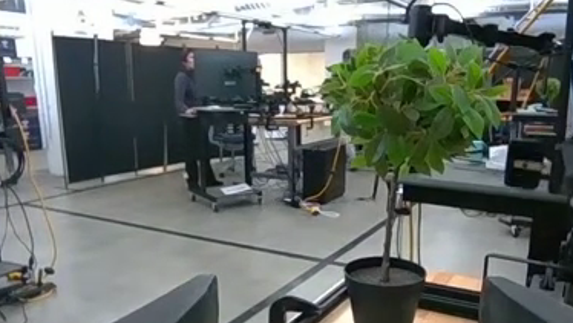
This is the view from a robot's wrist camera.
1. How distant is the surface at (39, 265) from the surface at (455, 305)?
~375.3 centimeters.
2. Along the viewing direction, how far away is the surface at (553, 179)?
~58.2 centimeters.
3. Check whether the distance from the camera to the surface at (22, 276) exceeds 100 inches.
Yes.
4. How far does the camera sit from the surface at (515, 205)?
~113.4 centimeters.
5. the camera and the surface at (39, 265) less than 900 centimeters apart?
Yes.
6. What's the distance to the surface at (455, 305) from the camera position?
~78.3 centimeters.
